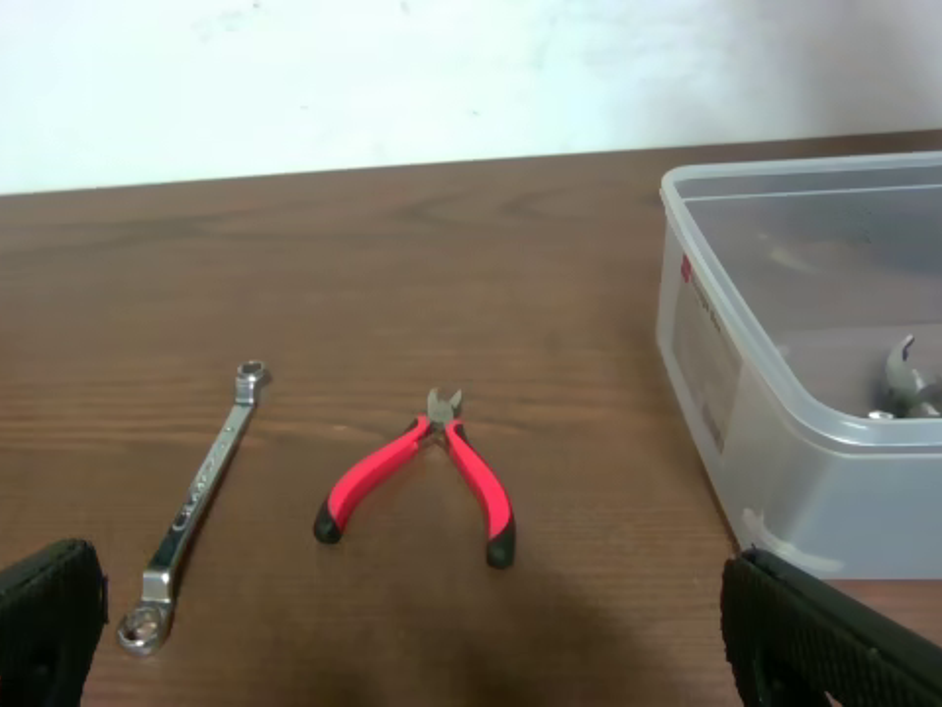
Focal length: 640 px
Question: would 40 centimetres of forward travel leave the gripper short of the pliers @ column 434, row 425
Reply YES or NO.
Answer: NO

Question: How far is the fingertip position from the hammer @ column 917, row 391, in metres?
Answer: around 0.329 metres

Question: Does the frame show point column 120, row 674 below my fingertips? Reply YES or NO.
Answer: YES

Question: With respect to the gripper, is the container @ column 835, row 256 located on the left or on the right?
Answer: right

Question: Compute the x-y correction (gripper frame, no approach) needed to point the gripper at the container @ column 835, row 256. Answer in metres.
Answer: 0.229 metres right; 0.031 metres down

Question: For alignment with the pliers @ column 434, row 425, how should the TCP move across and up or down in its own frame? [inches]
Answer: 0.4 inches right; 4.1 inches down

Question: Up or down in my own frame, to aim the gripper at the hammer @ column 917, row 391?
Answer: down

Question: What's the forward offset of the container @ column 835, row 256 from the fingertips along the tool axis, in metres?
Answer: around 0.262 metres

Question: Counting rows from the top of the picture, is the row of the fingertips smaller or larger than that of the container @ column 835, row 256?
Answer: larger

